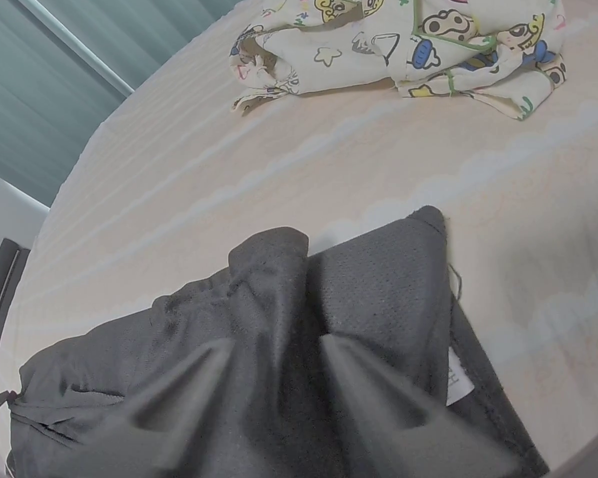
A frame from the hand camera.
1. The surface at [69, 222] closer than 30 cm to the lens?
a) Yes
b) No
b)
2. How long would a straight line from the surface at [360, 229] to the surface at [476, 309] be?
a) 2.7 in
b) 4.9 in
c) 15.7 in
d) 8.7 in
a)
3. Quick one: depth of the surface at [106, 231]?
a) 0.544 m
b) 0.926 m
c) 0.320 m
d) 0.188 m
c)
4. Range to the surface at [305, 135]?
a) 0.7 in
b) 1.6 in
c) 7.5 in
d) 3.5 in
c)
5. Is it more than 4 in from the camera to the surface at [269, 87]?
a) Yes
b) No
a)
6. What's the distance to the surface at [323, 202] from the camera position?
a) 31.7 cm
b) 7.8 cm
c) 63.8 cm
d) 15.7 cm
d)
